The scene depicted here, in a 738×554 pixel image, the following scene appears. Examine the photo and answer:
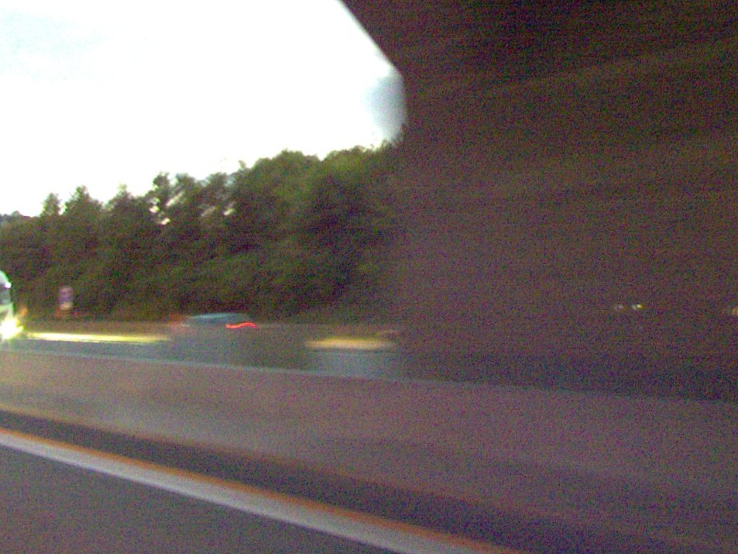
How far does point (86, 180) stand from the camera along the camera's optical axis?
75816mm

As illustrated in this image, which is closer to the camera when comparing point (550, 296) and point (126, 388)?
point (550, 296)

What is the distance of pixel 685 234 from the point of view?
24.8ft

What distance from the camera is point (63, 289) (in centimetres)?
7070

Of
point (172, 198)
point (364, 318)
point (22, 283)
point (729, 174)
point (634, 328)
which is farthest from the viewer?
point (22, 283)

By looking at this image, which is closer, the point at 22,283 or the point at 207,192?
the point at 207,192

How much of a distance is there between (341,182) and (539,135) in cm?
4467

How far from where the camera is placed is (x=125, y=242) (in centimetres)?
6645

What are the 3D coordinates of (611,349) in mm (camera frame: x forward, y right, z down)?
(7953, 2516, 736)

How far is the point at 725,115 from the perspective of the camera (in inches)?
285

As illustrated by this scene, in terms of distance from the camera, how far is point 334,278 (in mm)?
49057

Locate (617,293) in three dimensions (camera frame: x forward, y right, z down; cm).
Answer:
(799, 259, 16)

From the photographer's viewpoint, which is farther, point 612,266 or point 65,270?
point 65,270

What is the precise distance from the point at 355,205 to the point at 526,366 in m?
44.9

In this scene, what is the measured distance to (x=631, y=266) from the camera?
793cm

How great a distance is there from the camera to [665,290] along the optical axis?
7649mm

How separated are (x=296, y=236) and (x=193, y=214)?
11426mm

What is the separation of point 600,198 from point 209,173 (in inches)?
2322

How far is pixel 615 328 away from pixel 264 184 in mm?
54143

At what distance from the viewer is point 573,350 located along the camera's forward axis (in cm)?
822

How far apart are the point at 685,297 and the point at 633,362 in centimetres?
82

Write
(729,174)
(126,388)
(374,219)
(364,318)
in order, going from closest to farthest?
(729,174)
(126,388)
(364,318)
(374,219)

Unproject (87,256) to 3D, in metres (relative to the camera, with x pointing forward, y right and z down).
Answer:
(74.45, -26.89, -1.87)
